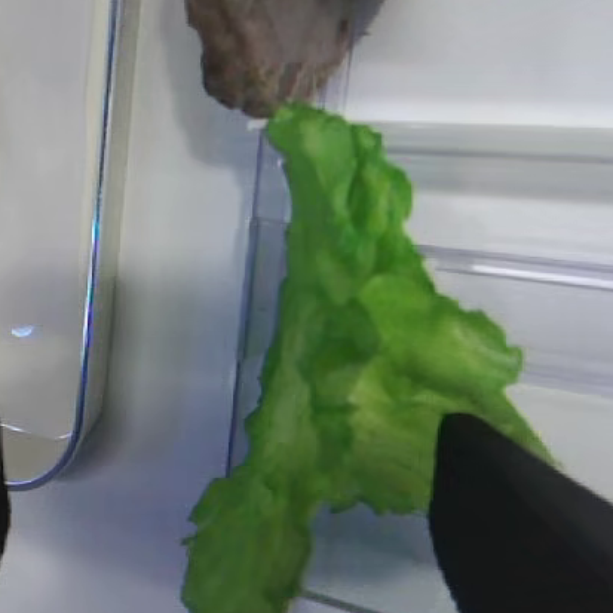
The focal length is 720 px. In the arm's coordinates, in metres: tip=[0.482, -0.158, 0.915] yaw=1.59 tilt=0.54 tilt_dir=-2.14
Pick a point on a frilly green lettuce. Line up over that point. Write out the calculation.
Frilly green lettuce: pixel (355, 353)
Spot straight below the gripper: (280, 416)
Offset right in the picture: about 0.016 m
Offset up in the picture: about 0.015 m
Picture right, in the arm's axes = (cos(yaw), sin(yaw)) = (cos(1.59), sin(1.59)) = (-0.019, 1.000)
Picture up, in the arm's axes = (-sin(yaw), cos(yaw)) = (-1.000, -0.019)
Move = offset right * picture right + offset up * picture up = 0.016 * (-0.019, 1.000) + 0.015 * (-1.000, -0.019) = (-0.015, 0.016) m
Target = tip + move = (0.482, -0.158) + (-0.015, 0.016) = (0.467, -0.142) m
Distance to move = sqrt((-0.015)^2 + 0.016^2) = 0.022 m
Lined up before the move (within 0.02 m)? 0.022 >= 0.02, so no
